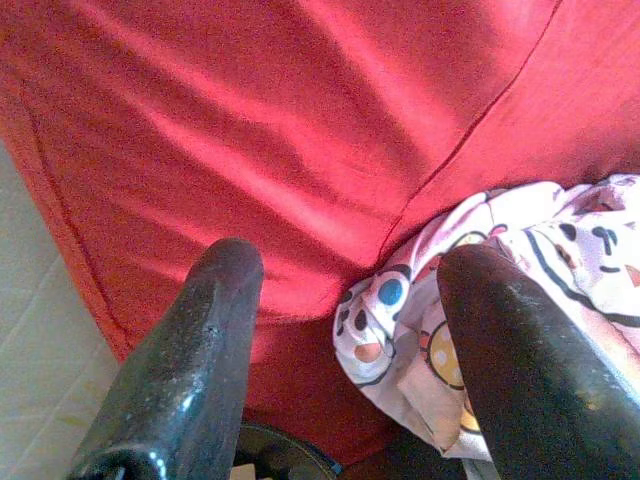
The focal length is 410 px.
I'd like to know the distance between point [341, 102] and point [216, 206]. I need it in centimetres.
Just about 9.0 centimetres.

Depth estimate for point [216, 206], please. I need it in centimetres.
23.0 centimetres.

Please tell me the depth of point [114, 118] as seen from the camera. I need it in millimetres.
Its depth is about 175 millimetres.

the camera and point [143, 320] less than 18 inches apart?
yes

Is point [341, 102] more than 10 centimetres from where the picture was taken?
yes

